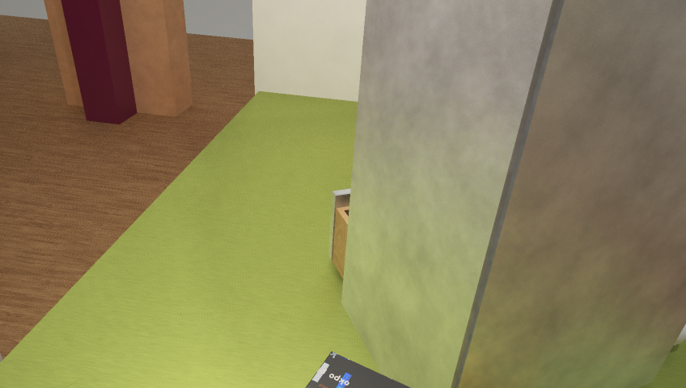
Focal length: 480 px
Tell me if the spot at pixel column 637, row 335 is nearer to the camera than 300 mm. Return JSON.
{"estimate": false}
I want to know how far the spot at pixel column 638, row 355 is from the camera. (in mm) Return JSON.
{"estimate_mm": 492}
If I'm looking through this camera, how far away is the spot at pixel column 31, row 196 in mm? Return JSON.
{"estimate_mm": 2075}
Work out how far the spot at pixel column 637, row 335 is from the spot at pixel column 684, row 305. (in mm) Return JSON.
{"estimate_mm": 59}
Does the spot at pixel column 539, row 128 appear deeper in the image than the spot at pixel column 684, row 305? Return JSON.
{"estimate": false}
Where along the depth axis is the spot at pixel column 360, row 257, counting from the camera in mm? Return JSON.
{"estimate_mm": 539}
